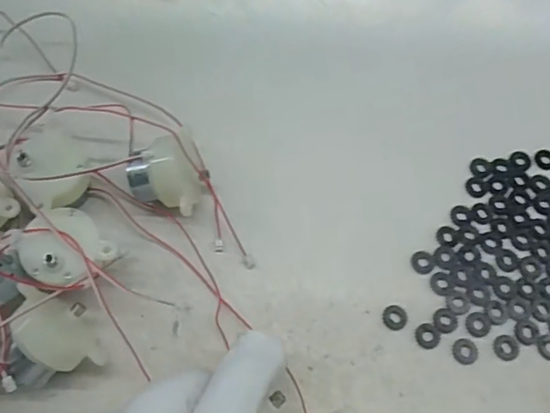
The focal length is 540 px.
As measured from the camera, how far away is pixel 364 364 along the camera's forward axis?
9.09 inches

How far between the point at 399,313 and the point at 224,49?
167 millimetres

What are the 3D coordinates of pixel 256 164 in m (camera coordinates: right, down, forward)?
(-0.009, -0.021, 0.269)

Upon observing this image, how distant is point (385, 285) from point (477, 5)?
0.178 meters

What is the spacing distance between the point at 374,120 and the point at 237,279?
0.354ft

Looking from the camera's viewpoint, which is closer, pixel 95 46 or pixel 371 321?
pixel 371 321

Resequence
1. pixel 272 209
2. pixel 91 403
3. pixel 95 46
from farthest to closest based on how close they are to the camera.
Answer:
pixel 95 46, pixel 272 209, pixel 91 403

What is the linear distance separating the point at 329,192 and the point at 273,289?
0.055m

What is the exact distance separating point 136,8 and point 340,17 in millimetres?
115

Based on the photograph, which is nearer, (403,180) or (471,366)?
(471,366)

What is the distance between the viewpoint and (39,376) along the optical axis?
0.207 meters

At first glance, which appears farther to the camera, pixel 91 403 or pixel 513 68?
pixel 513 68

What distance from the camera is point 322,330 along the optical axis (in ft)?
0.776

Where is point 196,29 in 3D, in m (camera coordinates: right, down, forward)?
(-0.044, -0.098, 0.301)

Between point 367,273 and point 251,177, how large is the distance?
72 millimetres

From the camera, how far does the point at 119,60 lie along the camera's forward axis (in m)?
0.288

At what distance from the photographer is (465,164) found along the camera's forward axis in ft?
0.884

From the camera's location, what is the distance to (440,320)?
238mm

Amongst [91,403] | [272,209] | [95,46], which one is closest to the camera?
[91,403]

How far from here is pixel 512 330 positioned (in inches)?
9.34

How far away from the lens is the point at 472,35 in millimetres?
303

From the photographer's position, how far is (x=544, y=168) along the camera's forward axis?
27.0 cm

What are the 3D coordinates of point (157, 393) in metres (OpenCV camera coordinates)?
(-0.041, 0.065, 0.187)
